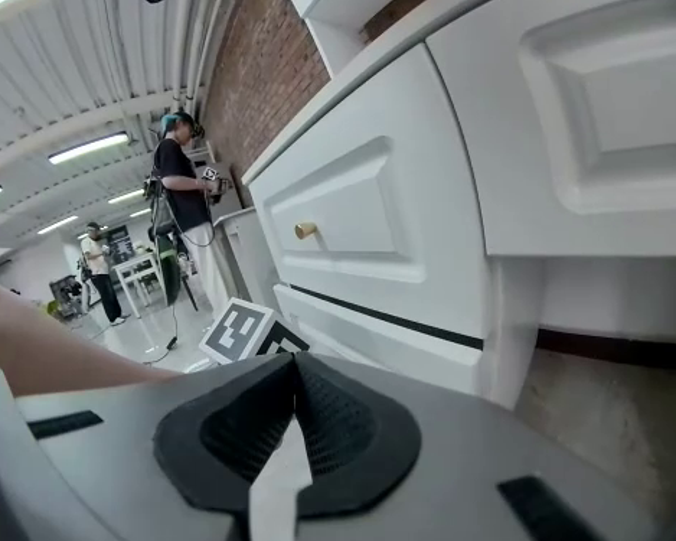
Operator: Could you check which is nearer to the camera, point (294, 244) or point (423, 144)?
Robot: The nearer one is point (423, 144).
Operator: Between point (180, 97) and point (319, 163), which is nearer the lens?
Robot: I'd say point (319, 163).
Operator: Q: distance between point (423, 144) and point (492, 183)?
Robot: About 5.2 cm.
